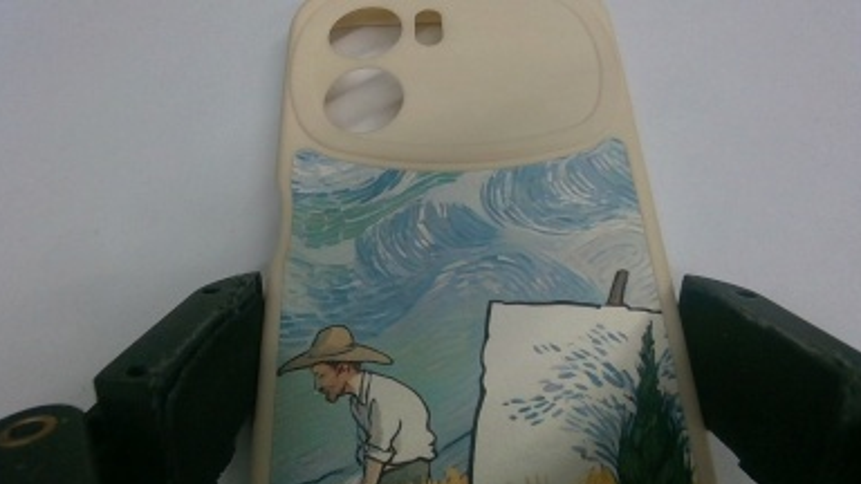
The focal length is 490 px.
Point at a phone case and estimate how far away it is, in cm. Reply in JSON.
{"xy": [476, 406], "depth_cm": 8.7}
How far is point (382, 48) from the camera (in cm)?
13.1
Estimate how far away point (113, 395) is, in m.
0.060
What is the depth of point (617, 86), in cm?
11.5
